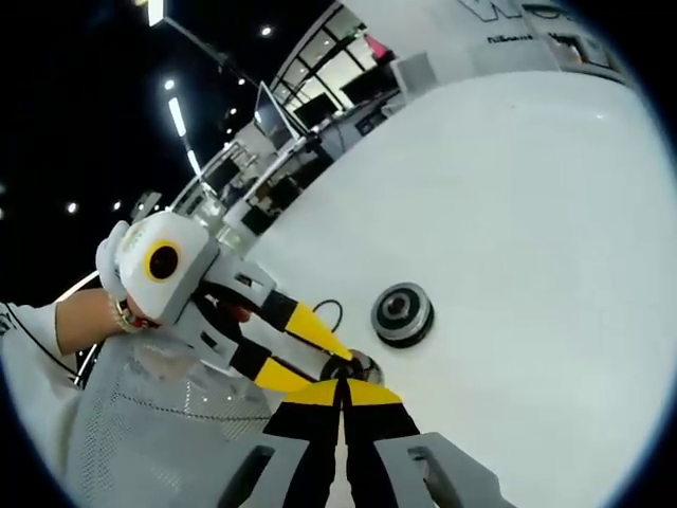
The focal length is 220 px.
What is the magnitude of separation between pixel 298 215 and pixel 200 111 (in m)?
3.973

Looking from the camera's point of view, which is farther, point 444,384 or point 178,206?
point 178,206

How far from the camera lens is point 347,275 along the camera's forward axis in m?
0.232

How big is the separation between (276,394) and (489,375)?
0.176 meters

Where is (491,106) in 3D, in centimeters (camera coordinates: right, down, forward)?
(31.2, -33.9, 29.3)

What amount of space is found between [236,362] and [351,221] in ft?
0.764

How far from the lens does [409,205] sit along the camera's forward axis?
24.4 centimetres

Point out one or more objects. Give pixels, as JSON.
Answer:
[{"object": "black rubber ring", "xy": [379, 319]}]

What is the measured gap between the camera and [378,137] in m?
0.545

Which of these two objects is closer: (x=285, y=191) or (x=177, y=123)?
(x=177, y=123)

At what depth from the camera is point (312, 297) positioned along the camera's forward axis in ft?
0.801

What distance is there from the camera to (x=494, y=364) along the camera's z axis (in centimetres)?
9.6

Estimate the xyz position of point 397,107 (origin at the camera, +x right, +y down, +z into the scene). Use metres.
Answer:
(0.405, -1.178, 1.288)

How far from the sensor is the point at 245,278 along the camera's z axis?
15.6cm

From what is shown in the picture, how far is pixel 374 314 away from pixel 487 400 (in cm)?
9.4

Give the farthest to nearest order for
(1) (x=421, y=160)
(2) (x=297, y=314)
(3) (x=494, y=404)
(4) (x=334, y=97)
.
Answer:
1. (4) (x=334, y=97)
2. (1) (x=421, y=160)
3. (2) (x=297, y=314)
4. (3) (x=494, y=404)

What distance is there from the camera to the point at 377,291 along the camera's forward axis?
192mm

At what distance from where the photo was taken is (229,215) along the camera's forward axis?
316.6cm
